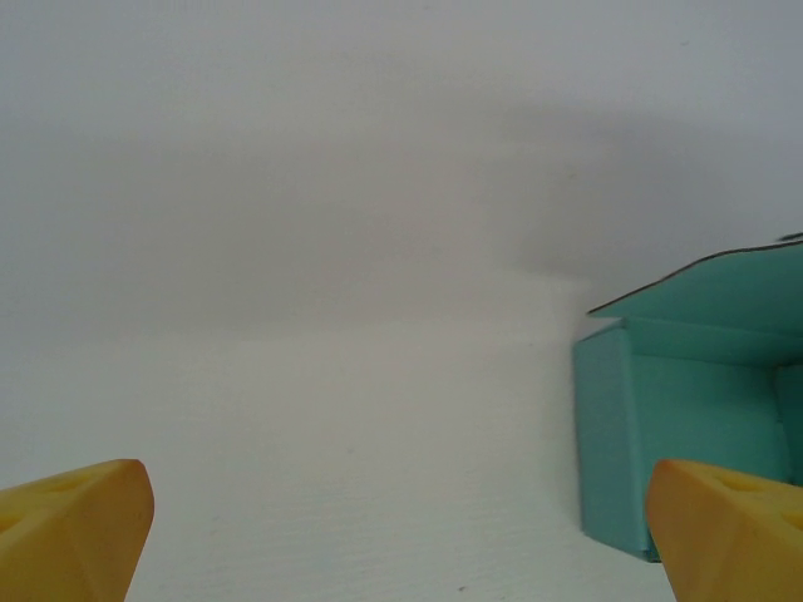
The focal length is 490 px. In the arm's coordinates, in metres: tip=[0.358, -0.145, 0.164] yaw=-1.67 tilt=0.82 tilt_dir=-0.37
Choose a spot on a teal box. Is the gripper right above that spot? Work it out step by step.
Teal box: at (695, 375)
Going straight down, the gripper lands at: (319, 473)
Error right in the image: about 0.222 m
Error up in the image: about 0.054 m
Image right, in the arm's axes = (cos(yaw), sin(yaw)) = (cos(-1.67), sin(-1.67)) = (-0.099, -0.995)
Image up, in the arm's axes = (-sin(yaw), cos(yaw)) = (0.995, -0.099)
Move = error right * image right + error up * image up = 0.222 * (-0.099, -0.995) + 0.054 * (0.995, -0.099) = (0.032, -0.226) m
Target = tip + move = (0.358, -0.145) + (0.032, -0.226) = (0.390, -0.371) m
Distance to move = sqrt(0.032^2 + (-0.226)^2) = 0.228 m
Lined up (within 0.02 m)? 0.228 >= 0.02, so no
